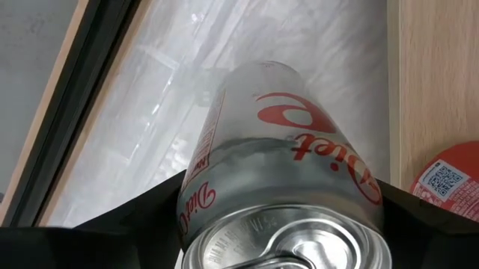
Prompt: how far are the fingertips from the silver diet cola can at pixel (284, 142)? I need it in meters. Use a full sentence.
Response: The silver diet cola can at pixel (284, 142) is located 0.044 meters from the end effector's fingertips.

